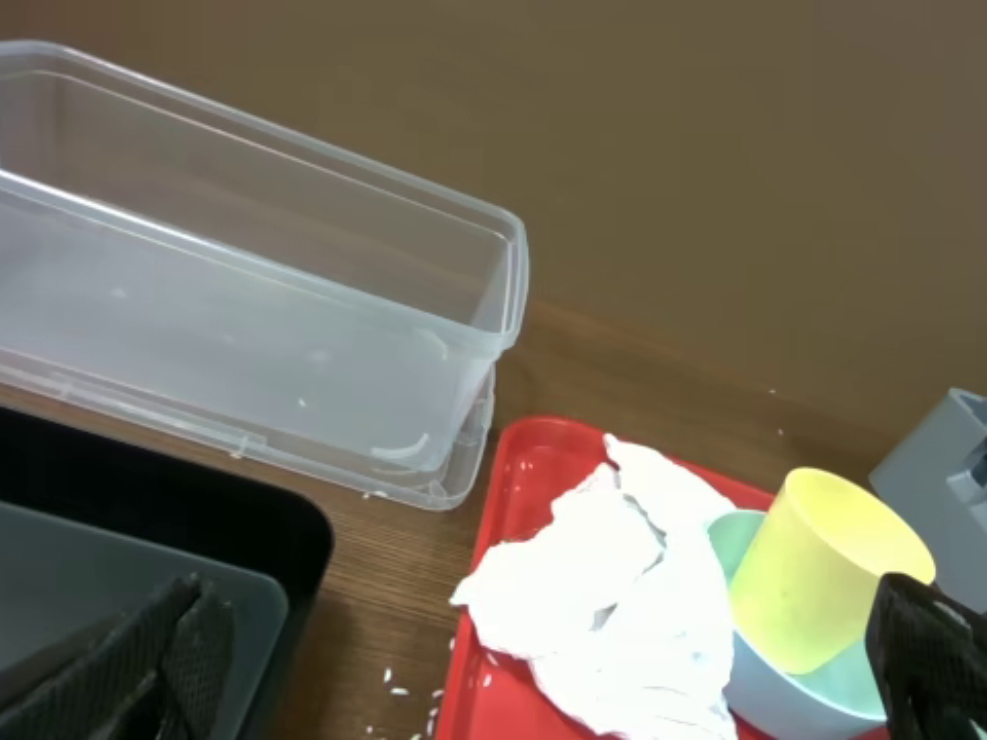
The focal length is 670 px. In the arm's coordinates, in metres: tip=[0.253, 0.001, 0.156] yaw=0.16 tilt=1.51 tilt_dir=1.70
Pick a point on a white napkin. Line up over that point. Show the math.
White napkin: at (593, 599)
Where the gripper would land: below the picture
Gap right in the picture ≈ 0.085 m
Gap up in the picture ≈ 0.153 m
Picture right, in the arm's axes = (cos(yaw), sin(yaw)) = (cos(0.16), sin(0.16)) = (0.987, 0.159)
Picture up, in the arm's axes = (-sin(yaw), cos(yaw)) = (-0.159, 0.987)
Move = gap right · picture right + gap up · picture up = 0.085 · (0.987, 0.159) + 0.153 · (-0.159, 0.987) = (0.060, 0.165) m
Target = tip + move = (0.253, 0.001) + (0.060, 0.165) = (0.313, 0.166) m
Distance to move = √(0.060² + 0.165²) = 0.176 m
Lined up already (within 0.02 m)? 0.176 ≥ 0.02, so no
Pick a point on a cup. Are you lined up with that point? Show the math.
Cup: at (821, 566)
Where the gripper would land: below the picture
Gap right in the picture ≈ 0.169 m
Gap up in the picture ≈ 0.149 m
Picture right, in the arm's axes = (cos(yaw), sin(yaw)) = (cos(0.16), sin(0.16)) = (0.987, 0.159)
Picture up, in the arm's axes = (-sin(yaw), cos(yaw)) = (-0.159, 0.987)
Move = gap right · picture right + gap up · picture up = 0.169 · (0.987, 0.159) + 0.149 · (-0.159, 0.987) = (0.143, 0.174) m
Target = tip + move = (0.253, 0.001) + (0.143, 0.174) = (0.396, 0.175) m
Distance to move = √(0.143² + 0.174²) = 0.225 m
Lined up (within 0.02 m)? 0.225 ≥ 0.02, so no
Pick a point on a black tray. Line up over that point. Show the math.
Black tray: at (62, 479)
Where the gripper would land: below the picture
Gap right in the picture ≈ -0.141 m
Gap up in the picture ≈ 0.134 m
Picture right, in the arm's axes = (cos(yaw), sin(yaw)) = (cos(0.16), sin(0.16)) = (0.987, 0.159)
Picture up, in the arm's axes = (-sin(yaw), cos(yaw)) = (-0.159, 0.987)
Move = gap right · picture right + gap up · picture up = -0.141 · (0.987, 0.159) + 0.134 · (-0.159, 0.987) = (-0.160, 0.110) m
Target = tip + move = (0.253, 0.001) + (-0.160, 0.110) = (0.093, 0.111) m
Distance to move = √((-0.160)² + 0.110²) = 0.194 m
Lined up already (within 0.02 m)? 0.194 ≥ 0.02, so no
